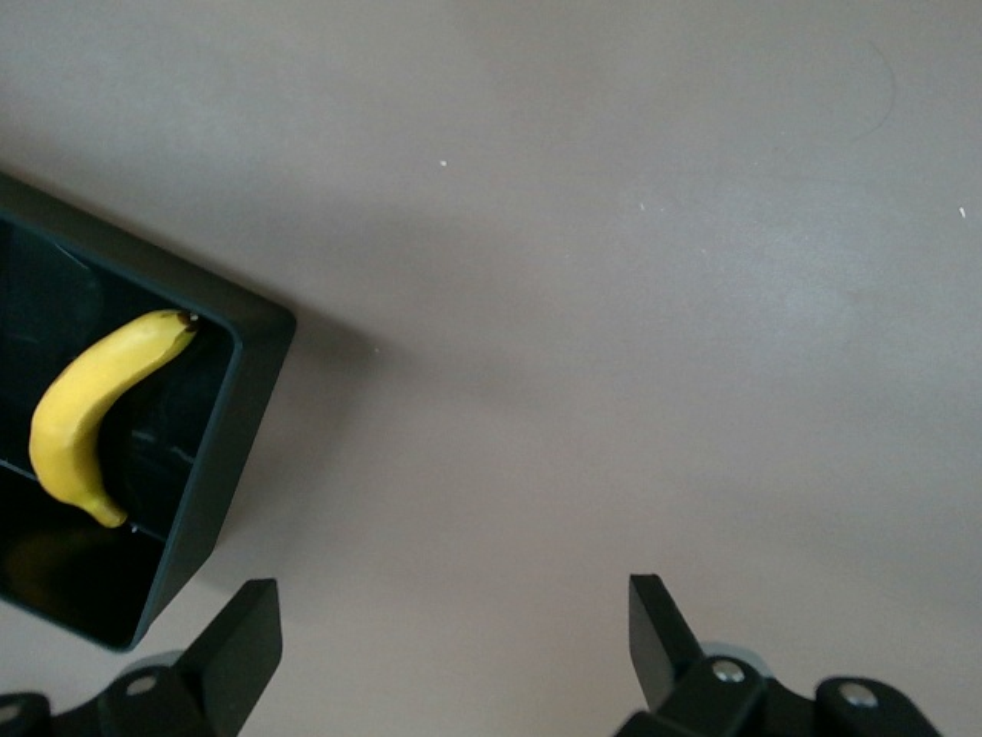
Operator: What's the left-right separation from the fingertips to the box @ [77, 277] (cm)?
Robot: Lining my fingers up with the box @ [77, 277] takes a sideways move of 29.2 cm left.
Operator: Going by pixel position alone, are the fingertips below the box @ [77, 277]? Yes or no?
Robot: Yes.
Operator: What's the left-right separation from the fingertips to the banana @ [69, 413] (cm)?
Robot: Lining my fingers up with the banana @ [69, 413] takes a sideways move of 28.5 cm left.
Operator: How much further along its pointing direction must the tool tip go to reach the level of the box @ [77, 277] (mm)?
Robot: Projected onto the approach axis, the distance from the fingertips to the box @ [77, 277] comes to 282 mm.
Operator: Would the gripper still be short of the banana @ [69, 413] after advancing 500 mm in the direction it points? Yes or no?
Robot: No.
